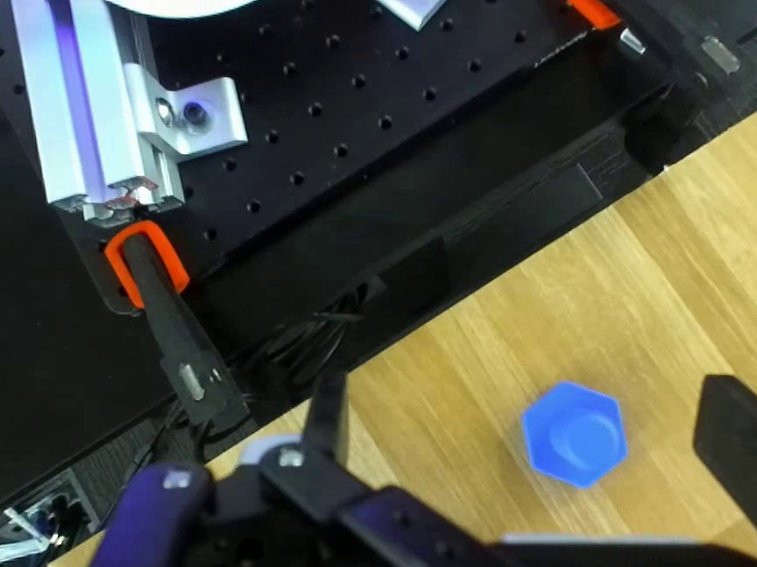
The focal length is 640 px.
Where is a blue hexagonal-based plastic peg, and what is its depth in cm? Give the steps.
Pixel: (571, 421)
Edges: (558, 478), (591, 390)
Span in the image = sqrt((591 - 558)^2 + (478 - 390)^2) = 94 px
Real span: about 4.4 cm
Depth = focal length * real span / span in the image = 640 * 4.4 / 94 = 30.0 cm
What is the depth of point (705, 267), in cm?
31.4
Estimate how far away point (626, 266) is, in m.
0.32
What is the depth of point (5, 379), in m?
0.34
